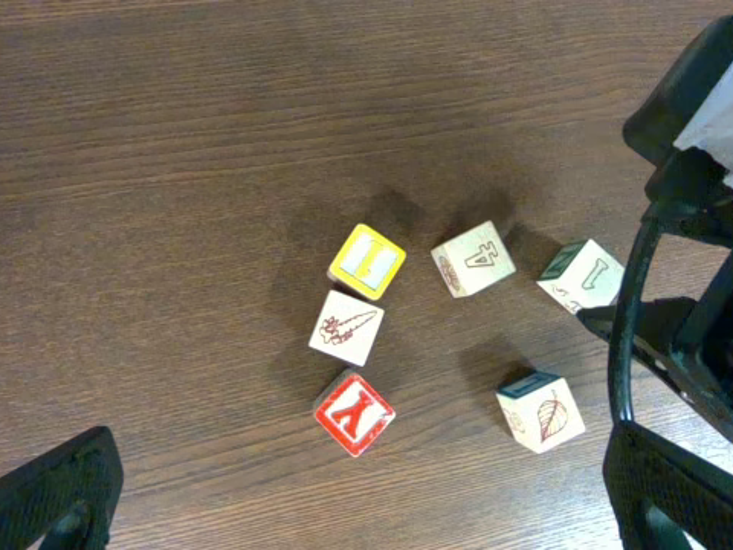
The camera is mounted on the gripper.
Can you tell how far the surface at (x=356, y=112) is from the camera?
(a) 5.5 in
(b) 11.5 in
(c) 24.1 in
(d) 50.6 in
b
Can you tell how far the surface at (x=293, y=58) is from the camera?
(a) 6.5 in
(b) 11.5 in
b
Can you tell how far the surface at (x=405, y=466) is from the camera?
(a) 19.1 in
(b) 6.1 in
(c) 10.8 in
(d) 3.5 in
c
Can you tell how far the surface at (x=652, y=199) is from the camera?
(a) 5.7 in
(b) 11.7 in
a
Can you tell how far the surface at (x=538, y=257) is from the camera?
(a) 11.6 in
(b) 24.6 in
a
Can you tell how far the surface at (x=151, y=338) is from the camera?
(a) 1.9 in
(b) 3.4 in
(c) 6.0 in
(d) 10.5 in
d
